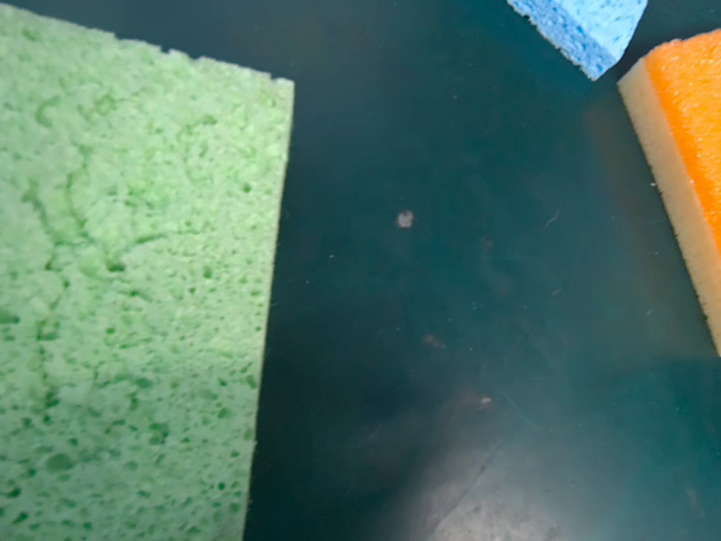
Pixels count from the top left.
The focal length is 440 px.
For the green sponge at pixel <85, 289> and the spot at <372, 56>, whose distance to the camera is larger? The spot at <372, 56>.
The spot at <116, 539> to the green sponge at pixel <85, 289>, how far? About 5.1 centimetres.
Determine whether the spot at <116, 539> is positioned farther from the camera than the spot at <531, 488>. Nope.
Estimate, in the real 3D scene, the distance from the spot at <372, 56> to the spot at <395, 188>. About 4.3 centimetres.
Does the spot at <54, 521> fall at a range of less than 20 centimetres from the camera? Yep.
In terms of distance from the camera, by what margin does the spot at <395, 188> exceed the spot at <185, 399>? About 4.2 centimetres.
